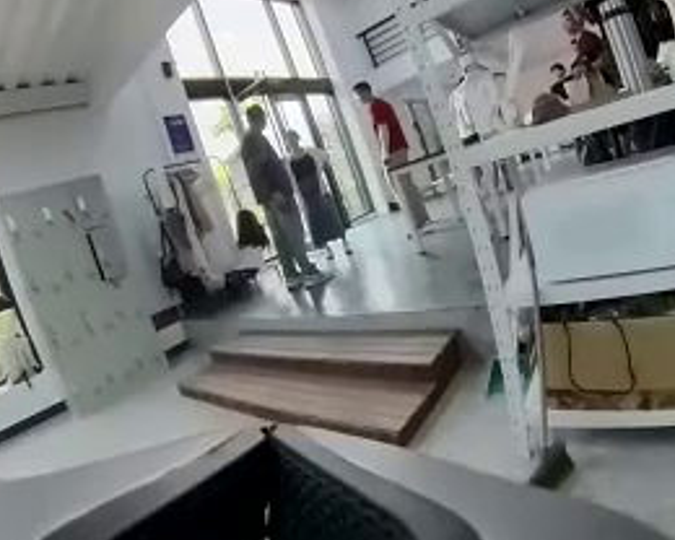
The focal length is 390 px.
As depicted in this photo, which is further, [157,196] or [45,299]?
[157,196]

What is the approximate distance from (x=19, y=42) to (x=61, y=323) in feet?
6.874

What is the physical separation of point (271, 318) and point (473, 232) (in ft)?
6.306

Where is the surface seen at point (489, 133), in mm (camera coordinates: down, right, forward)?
(-353, 407, 986)

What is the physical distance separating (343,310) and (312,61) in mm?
4810

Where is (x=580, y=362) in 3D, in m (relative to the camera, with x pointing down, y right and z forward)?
(0.255, 0.664, 1.003)

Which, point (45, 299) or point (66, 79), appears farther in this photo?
point (66, 79)

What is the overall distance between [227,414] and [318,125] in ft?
14.800

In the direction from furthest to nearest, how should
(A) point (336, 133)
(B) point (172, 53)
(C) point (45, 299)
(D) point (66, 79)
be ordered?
(A) point (336, 133) > (B) point (172, 53) > (D) point (66, 79) > (C) point (45, 299)

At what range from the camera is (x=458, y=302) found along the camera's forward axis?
194.6 cm

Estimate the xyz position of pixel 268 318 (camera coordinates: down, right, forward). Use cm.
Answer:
(34.5, -48.3, 275.6)

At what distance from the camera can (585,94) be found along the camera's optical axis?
1.068 metres

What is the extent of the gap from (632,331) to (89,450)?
9.018 feet

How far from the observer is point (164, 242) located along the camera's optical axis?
3.465 meters

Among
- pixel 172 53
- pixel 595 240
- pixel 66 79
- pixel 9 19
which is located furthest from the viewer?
pixel 172 53

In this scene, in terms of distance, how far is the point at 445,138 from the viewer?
40.33 inches

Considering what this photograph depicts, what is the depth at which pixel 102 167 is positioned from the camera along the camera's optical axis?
317.7 centimetres

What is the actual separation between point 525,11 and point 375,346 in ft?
5.239

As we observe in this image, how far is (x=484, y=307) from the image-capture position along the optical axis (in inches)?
71.42

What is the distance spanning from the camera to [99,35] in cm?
235.2

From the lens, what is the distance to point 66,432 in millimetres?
2390

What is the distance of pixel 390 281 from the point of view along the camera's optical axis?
8.723ft
